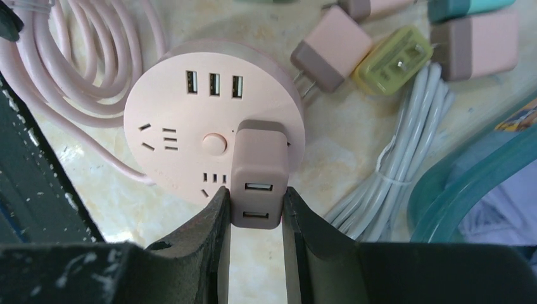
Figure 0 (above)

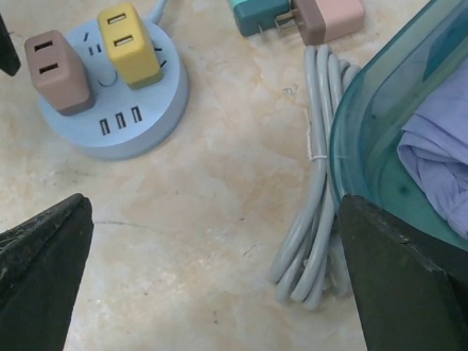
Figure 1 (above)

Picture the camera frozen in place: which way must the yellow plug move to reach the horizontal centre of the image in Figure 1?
Right
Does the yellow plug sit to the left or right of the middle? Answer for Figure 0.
Right
